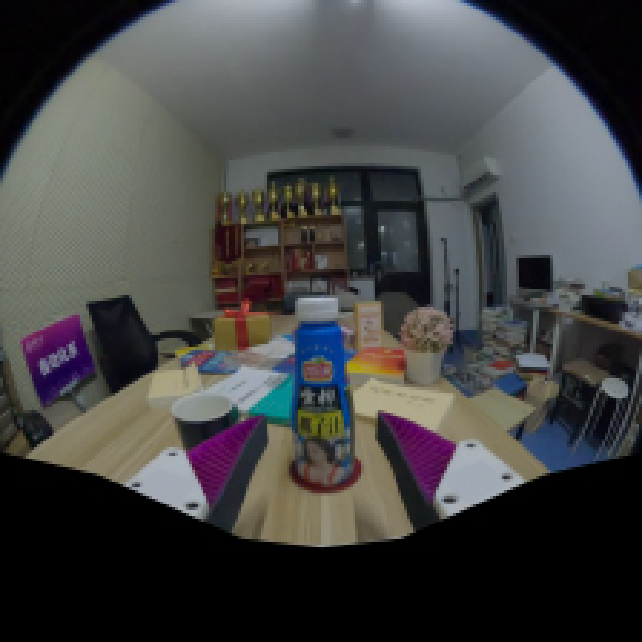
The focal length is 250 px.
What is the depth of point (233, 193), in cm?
333.6
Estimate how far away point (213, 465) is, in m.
0.089
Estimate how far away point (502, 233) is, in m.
2.505
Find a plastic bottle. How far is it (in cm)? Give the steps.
Position in the image: (322, 417)
Endpoints: (296, 394), (348, 394)
Size in pixels = 348 - 296 = 52 px
Real size ≈ 4.8 cm
Distance = focal length · real size / size in pixels = 250 · 4.8 / 52 = 23.1 cm
